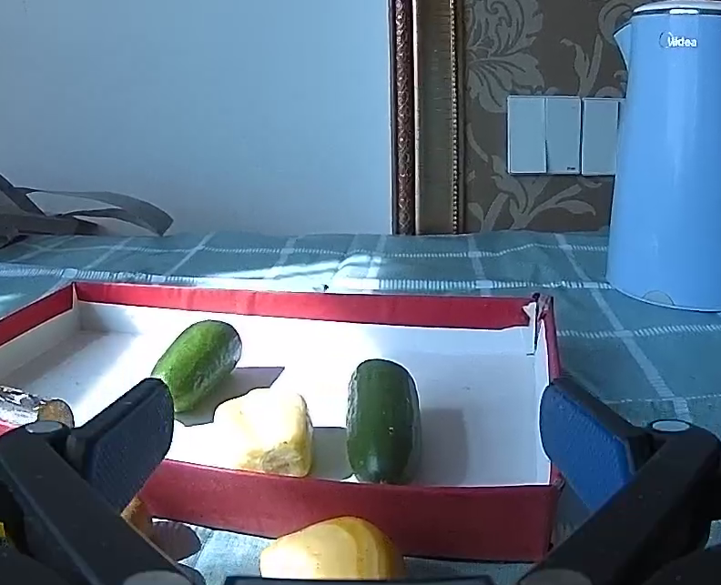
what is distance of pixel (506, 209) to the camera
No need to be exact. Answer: 30in
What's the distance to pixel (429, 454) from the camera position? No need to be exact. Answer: 12in
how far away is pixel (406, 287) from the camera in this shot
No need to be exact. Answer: 21in
